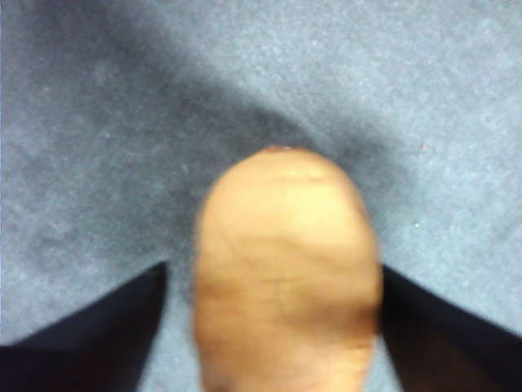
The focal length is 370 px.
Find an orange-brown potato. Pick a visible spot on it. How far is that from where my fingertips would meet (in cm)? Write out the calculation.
Where the fingertips would meet: pixel (266, 271), depth ≈ 13.3 cm
Orange-brown potato: pixel (285, 261), depth ≈ 9.7 cm
Ahead = object depth − fingertip depth = 9.7 − 13.3 = -3.6 cm
Right of the fingertips ≈ 0.5 cm
Down from the fingertips ≈ -1.0 cm
Total distance = √(ahead² + right² + down²) = √((-3.6)² + 0.5² + (-1.0)²) = 3.8 cm
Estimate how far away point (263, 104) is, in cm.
14.7
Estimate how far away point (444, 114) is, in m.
0.149
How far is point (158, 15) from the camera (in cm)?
14.2
